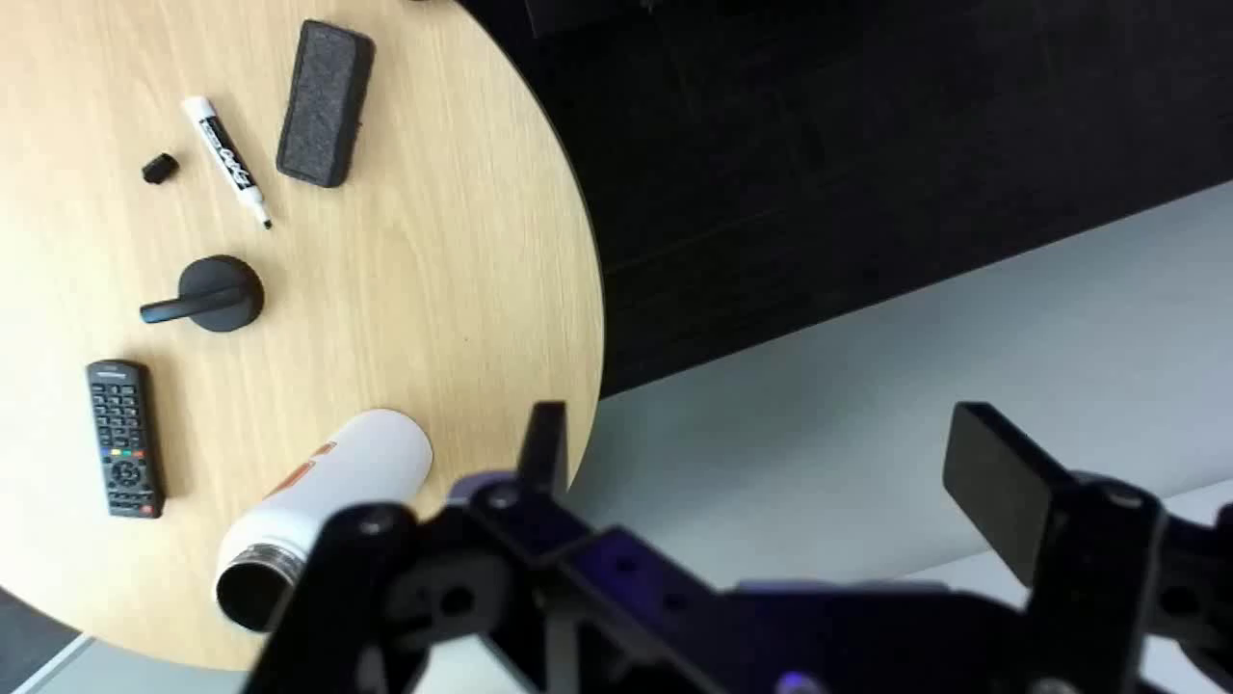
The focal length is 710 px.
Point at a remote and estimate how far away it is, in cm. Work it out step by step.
Position in the image: (125, 438)
Endpoints: (116, 359), (135, 518)
Size in the image = √((135 - 116)² + (518 - 359)²) = 160 px
Actual size ≈ 15.8 cm
Depth = focal length · actual size / size in the image = 710 · 15.8 / 160 = 70.1 cm
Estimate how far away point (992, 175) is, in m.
1.295
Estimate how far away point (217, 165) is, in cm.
61.2
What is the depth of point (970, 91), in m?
1.263
